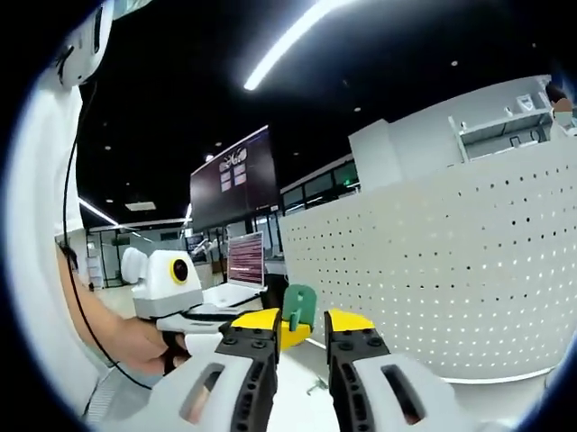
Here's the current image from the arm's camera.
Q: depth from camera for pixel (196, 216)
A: 0.937 m
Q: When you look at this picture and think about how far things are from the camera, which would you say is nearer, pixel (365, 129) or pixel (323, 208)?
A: Pixel (323, 208)
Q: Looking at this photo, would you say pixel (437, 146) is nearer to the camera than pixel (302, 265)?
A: Nope
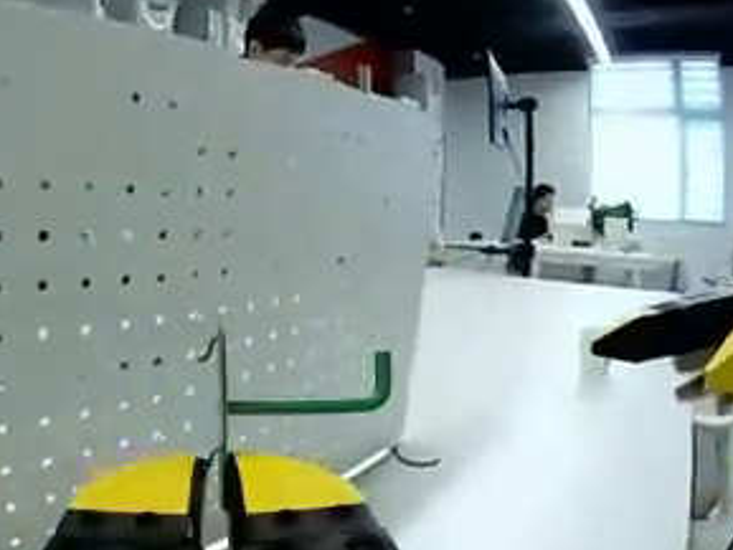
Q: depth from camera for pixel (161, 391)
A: 0.309 m
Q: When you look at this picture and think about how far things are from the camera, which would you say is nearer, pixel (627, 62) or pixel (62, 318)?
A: Pixel (62, 318)
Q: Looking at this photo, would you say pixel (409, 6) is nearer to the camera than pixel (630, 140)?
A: Yep
